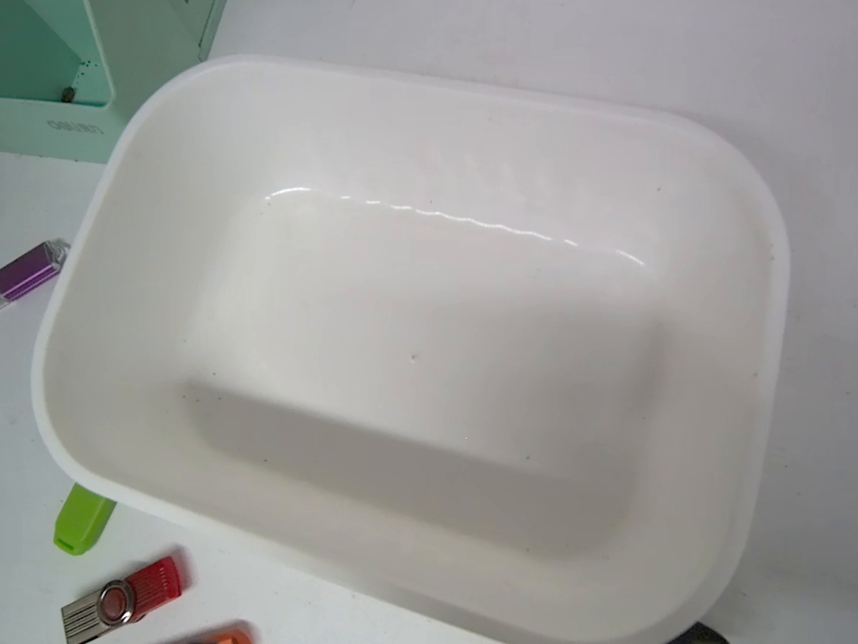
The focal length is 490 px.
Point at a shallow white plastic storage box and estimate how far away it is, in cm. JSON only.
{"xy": [105, 323], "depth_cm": 19.8}
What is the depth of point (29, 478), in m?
0.234
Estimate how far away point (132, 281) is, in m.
0.207
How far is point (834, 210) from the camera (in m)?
0.212
